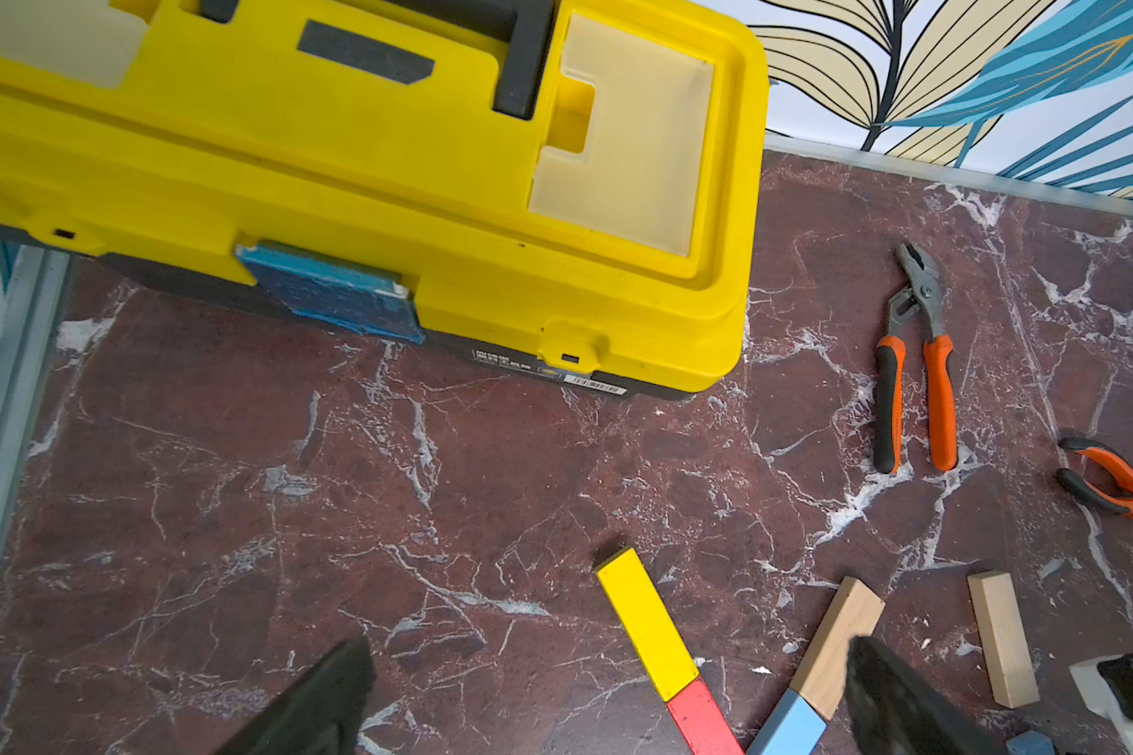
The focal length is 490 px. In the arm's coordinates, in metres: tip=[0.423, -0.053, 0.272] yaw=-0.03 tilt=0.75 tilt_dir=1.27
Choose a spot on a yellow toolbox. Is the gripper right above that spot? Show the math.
Yellow toolbox: at (362, 137)
Going straight down, the gripper lands at: (513, 557)
Offset right in the picture ≈ -0.076 m
Offset up in the picture ≈ 0.155 m
Picture right, in the arm's axes = (cos(yaw), sin(yaw)) = (cos(-0.03), sin(-0.03)) = (1.000, -0.030)
Picture up, in the arm's axes = (-sin(yaw), cos(yaw)) = (0.030, 1.000)
Move = offset right * picture right + offset up * picture up = -0.076 * (1.000, -0.030) + 0.155 * (0.030, 1.000) = (-0.071, 0.157) m
New position = tip + move = (0.423, -0.053) + (-0.071, 0.157) = (0.352, 0.104) m
Length of the move = sqrt((-0.071)^2 + 0.157^2) = 0.172 m
Lined up (within 0.02 m)? 0.172 >= 0.02, so no
